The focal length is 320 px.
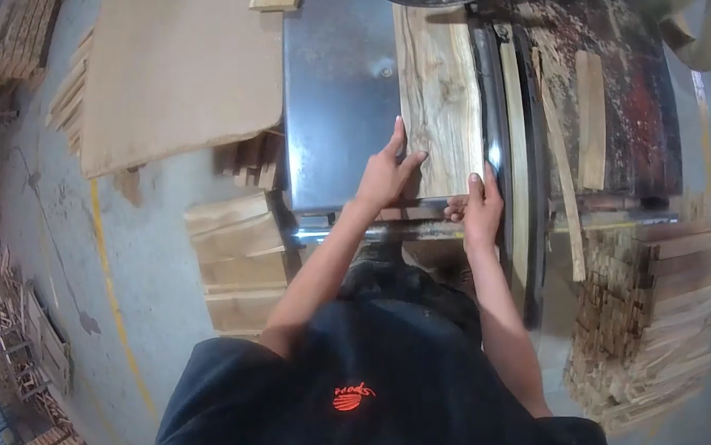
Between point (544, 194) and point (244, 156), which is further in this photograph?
point (244, 156)

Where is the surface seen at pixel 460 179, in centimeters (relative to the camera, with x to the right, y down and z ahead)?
(18.2, -7.5, 53.5)

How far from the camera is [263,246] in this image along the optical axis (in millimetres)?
1323

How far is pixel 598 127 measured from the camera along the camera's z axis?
17.88 inches

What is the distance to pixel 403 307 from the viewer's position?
40.6cm

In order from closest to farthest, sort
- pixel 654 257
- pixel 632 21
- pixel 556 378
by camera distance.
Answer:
pixel 632 21, pixel 654 257, pixel 556 378

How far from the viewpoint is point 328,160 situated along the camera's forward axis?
0.597 m

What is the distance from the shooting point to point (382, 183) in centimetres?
48.7

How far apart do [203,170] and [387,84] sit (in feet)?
4.378

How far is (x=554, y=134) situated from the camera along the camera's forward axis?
0.498 m

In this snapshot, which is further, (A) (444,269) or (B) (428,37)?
(A) (444,269)

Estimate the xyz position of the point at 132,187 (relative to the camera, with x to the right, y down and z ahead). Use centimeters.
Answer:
(-135.5, -21.1, 159.5)

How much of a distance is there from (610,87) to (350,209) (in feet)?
1.906

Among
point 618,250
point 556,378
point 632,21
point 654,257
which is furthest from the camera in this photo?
point 556,378

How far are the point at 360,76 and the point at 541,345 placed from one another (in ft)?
4.616

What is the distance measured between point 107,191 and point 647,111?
2.533 metres

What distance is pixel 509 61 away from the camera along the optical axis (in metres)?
0.443

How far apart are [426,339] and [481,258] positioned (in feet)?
0.592

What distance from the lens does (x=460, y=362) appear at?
0.318m

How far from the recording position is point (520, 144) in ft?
1.528

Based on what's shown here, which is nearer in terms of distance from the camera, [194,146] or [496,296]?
[496,296]

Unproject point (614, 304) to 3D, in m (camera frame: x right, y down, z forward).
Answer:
(0.932, 0.300, 0.853)

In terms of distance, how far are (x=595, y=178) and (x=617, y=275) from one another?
67.6 centimetres
